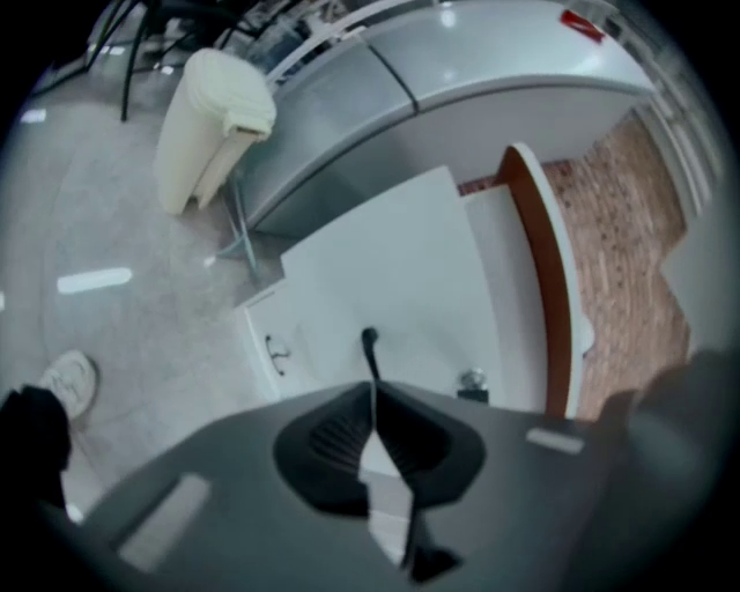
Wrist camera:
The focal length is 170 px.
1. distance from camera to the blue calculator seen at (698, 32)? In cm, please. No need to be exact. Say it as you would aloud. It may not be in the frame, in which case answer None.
None
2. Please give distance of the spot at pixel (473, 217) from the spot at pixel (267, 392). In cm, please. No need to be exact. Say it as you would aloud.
Sixty-seven centimetres.
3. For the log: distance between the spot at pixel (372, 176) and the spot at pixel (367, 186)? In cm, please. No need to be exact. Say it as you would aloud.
Six centimetres.
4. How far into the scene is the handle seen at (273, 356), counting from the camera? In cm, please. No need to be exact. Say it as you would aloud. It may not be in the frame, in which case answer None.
Forty centimetres.
